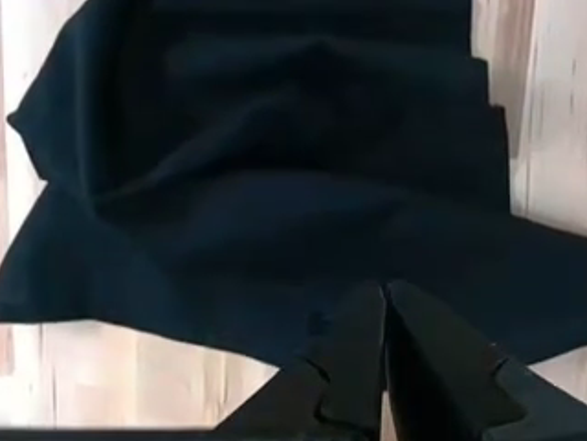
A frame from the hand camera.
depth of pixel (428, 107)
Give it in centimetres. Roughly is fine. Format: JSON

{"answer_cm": 31}

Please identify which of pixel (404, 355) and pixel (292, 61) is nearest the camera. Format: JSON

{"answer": "pixel (404, 355)"}

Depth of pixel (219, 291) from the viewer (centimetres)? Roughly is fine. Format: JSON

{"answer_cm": 35}

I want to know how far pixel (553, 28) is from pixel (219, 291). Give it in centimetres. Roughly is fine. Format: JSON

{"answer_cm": 23}

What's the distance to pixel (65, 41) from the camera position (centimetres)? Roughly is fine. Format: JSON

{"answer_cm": 33}

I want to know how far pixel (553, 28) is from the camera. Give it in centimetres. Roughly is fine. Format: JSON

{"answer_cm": 30}

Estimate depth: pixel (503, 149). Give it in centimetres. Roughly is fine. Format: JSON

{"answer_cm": 31}

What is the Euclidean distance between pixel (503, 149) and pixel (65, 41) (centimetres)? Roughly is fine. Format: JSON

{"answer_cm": 25}

